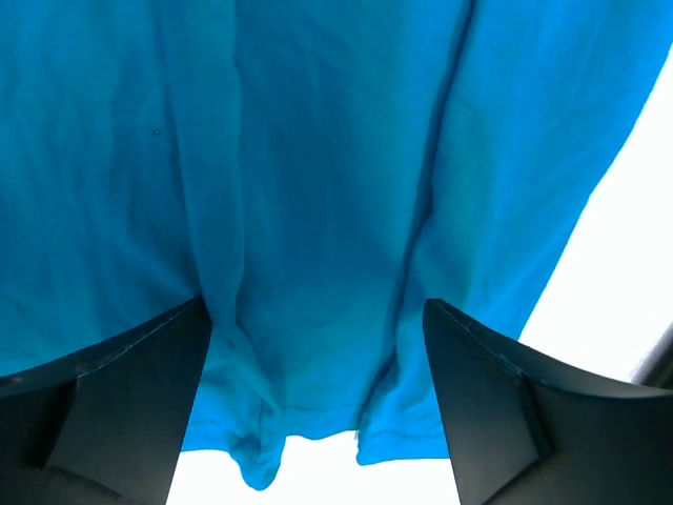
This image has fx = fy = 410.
Question: Moving forward 9 mm along where it's aimed, does the hand stay short of the cloth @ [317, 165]? Yes or no?
Answer: yes

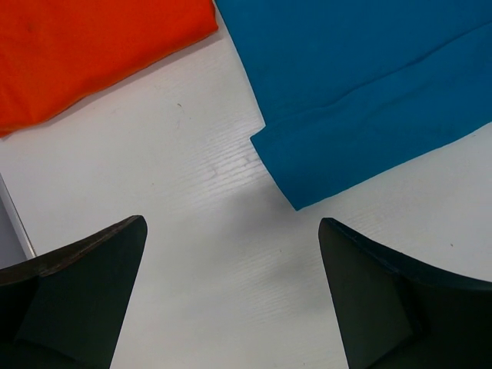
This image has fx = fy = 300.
Question: Moving forward 300 mm along where it's aimed, does the hand stay short of the cloth @ [65, 50]? Yes or no?
Answer: no

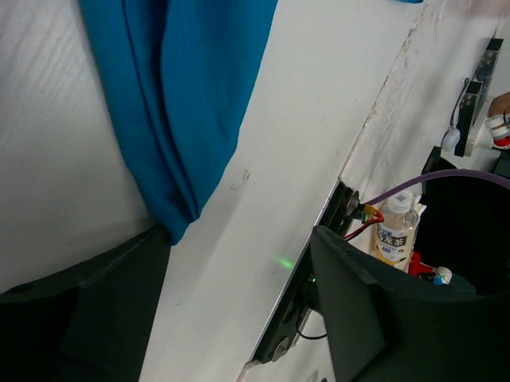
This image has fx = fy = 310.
Question: Moving forward 70 mm along where it's aimed, does the hand stay short of the cloth @ [178, 61]? Yes or no?
Answer: no

